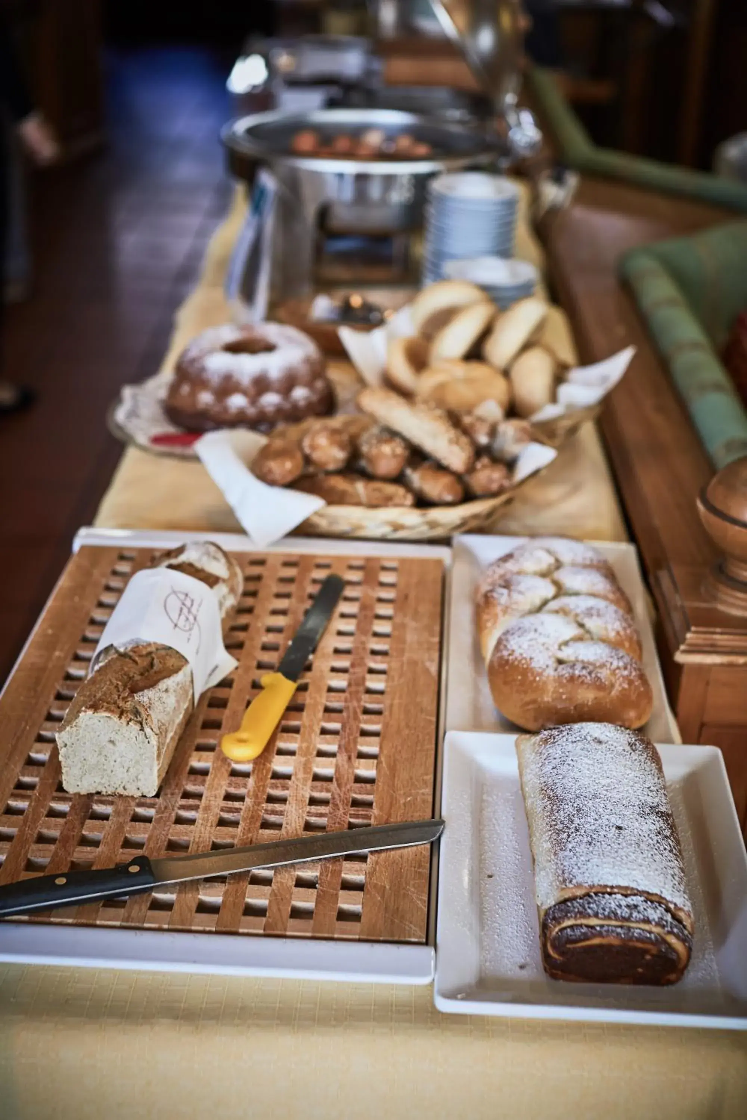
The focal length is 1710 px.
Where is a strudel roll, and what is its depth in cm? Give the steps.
Location: (604, 856)
Edges: (575, 724), (633, 981)
Size in the image = √((633 - 575)² + (981 - 724)²) = 263 px
Actual size ≈ 19.2 cm
Distance from the camera = focal length · actual size / size in the image = 1710 · 19.2 / 263 = 124.8 cm
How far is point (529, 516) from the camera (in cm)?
183.5
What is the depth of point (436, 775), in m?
1.409
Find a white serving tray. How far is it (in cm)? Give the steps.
Location: (470, 660)
Edges: (450, 628), (654, 649)
Size in the image = √((654 - 450)² + (649 - 628)²) = 205 px
Actual size ≈ 18.7 cm
Distance from the camera = focal length · actual size / size in the image = 1710 · 18.7 / 205 = 156.0 cm
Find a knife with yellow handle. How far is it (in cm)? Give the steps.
Location: (281, 679)
Edges: (234, 762), (340, 578)
Size in the image = √((340 - 234)² + (762 - 578)²) = 212 px
Actual size ≈ 18.1 cm
Distance from the camera = focal length · actual size / size in the image = 1710 · 18.1 / 212 = 146.0 cm
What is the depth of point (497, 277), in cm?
218.2
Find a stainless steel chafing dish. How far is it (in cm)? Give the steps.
Location: (352, 176)
Edges: (231, 160), (504, 158)
Size in the image = √((504 - 231)² + (160 - 158)²) = 273 px
Actual size ≈ 38.8 cm
Distance from the camera = focal length · actual size / size in the image = 1710 · 38.8 / 273 = 243.0 cm
